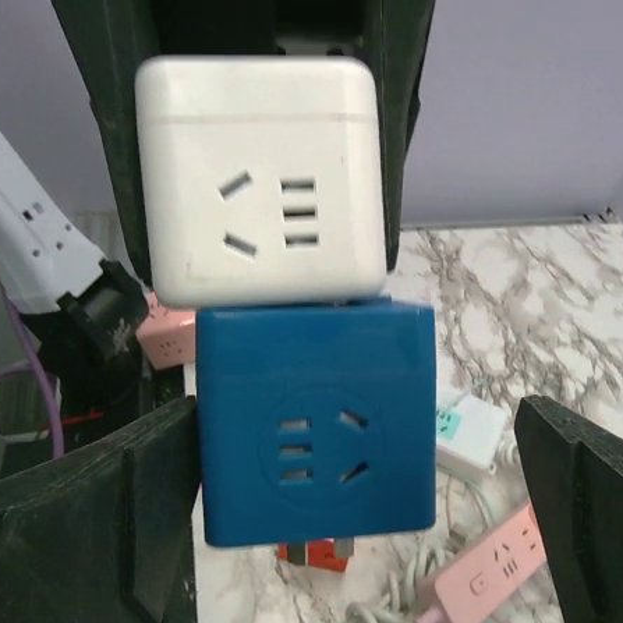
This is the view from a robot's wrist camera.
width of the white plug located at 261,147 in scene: 5.5 cm.
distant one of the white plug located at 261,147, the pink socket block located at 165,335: The pink socket block.
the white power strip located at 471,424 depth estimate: 54.8 cm.
